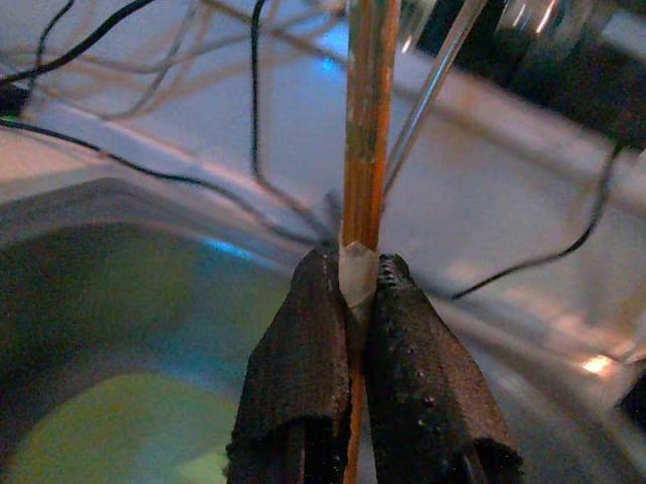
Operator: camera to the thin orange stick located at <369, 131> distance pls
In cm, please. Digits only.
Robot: 7.1
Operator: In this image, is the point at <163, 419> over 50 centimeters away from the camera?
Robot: No
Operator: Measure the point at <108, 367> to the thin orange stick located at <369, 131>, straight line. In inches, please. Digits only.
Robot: 15.2
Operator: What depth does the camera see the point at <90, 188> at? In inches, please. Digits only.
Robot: 14.1
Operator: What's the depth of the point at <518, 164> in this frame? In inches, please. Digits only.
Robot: 16.8
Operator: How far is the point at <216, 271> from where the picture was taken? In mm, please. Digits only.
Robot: 383
